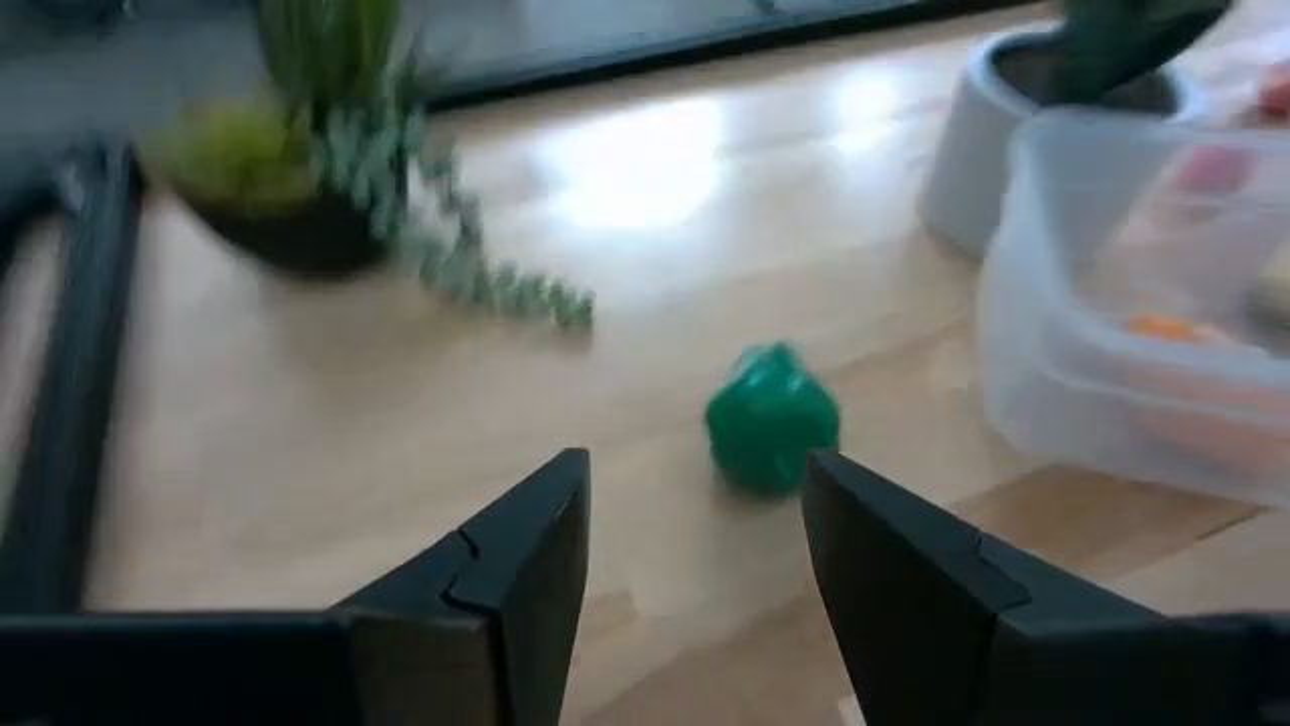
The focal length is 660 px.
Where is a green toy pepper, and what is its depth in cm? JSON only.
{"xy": [772, 412], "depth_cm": 21.8}
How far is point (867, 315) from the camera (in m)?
0.30
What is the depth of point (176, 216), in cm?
34.4
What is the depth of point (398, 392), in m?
0.28
